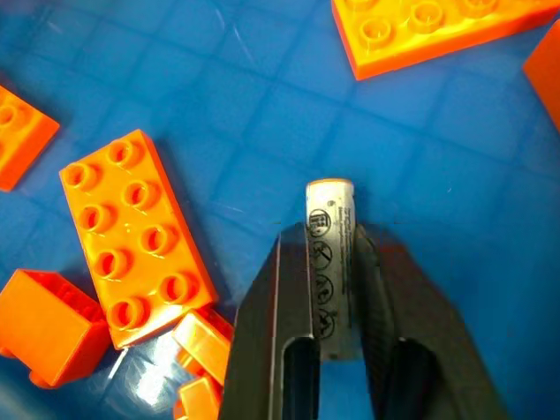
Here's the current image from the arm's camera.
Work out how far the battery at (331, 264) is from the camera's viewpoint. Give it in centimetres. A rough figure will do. 9 cm
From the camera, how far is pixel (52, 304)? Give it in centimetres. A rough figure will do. 10 cm
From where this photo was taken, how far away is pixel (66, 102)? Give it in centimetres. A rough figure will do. 13 cm
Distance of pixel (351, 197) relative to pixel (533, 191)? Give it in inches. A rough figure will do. 2 in
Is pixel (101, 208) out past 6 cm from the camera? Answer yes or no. Yes
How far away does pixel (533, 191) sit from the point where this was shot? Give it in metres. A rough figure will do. 0.10 m
